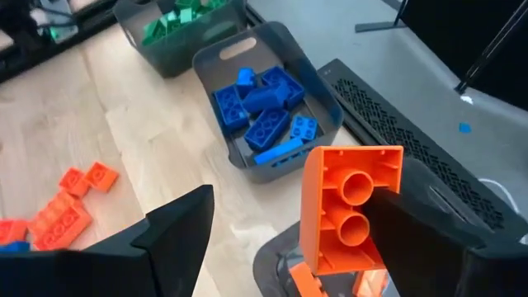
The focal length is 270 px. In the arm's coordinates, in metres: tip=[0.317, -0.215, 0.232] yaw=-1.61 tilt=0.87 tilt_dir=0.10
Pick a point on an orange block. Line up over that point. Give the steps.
Orange block: pixel (351, 209)
Spot straight below the gripper: (294, 202)
Offset right in the picture ~ 0.022 m
Offset up in the picture ~ -0.007 m
Picture right, in the arm's axes = (cos(yaw), sin(yaw)) = (cos(-1.61), sin(-1.61)) = (-0.039, -0.999)
Picture up, in the arm's axes = (-sin(yaw), cos(yaw)) = (0.999, -0.039)
Move = offset right * picture right + offset up * picture up = 0.022 * (-0.039, -0.999) + (-0.007) * (0.999, -0.039) = (-0.008, -0.022) m
Goal = tip + move = (0.317, -0.215) + (-0.008, -0.022) = (0.309, -0.237) m
Distance to move = sqrt((-0.008)**2 + (-0.022)**2) = 0.023 m
Lined up already (within 0.02 m)? 0.023 >= 0.02, so no
